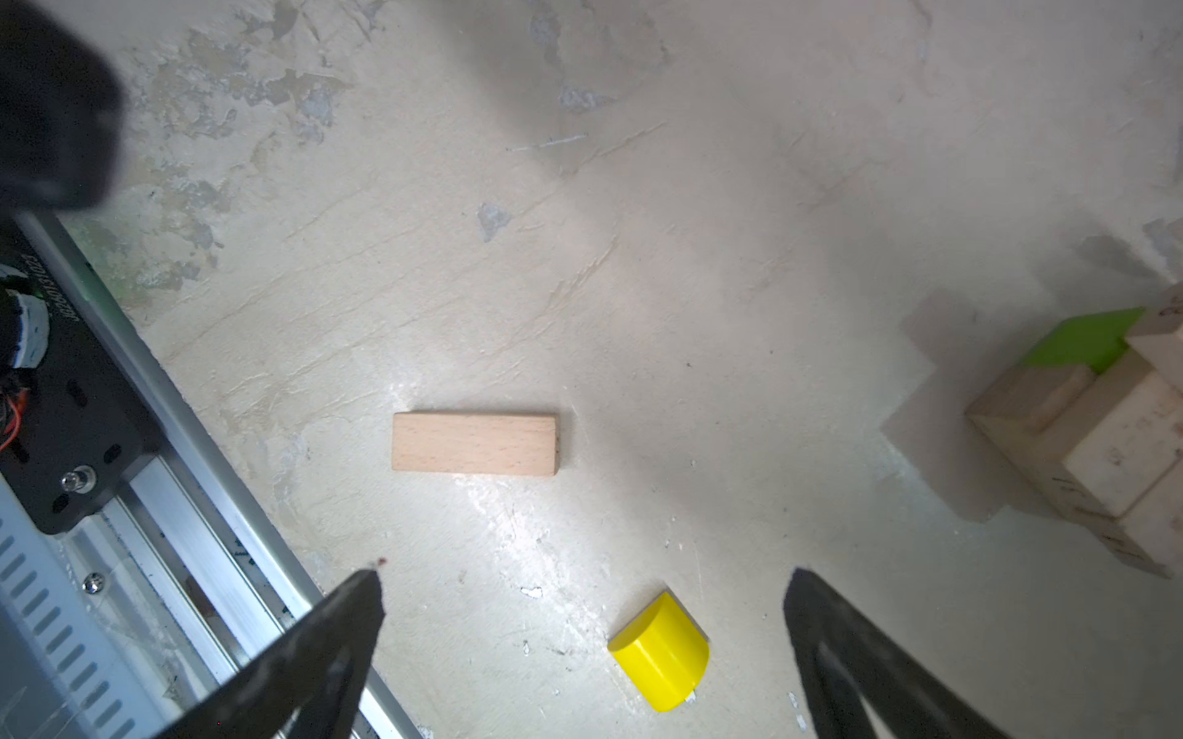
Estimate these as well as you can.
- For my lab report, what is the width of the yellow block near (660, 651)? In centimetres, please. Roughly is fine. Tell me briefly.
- For the yellow block near (660, 651), the width is 4 centimetres.
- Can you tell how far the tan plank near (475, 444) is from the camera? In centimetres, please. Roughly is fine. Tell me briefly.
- The range from the camera to the tan plank near (475, 444) is 19 centimetres.
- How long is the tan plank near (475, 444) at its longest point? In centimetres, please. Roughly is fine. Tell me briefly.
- The longest visible dimension of the tan plank near (475, 444) is 8 centimetres.
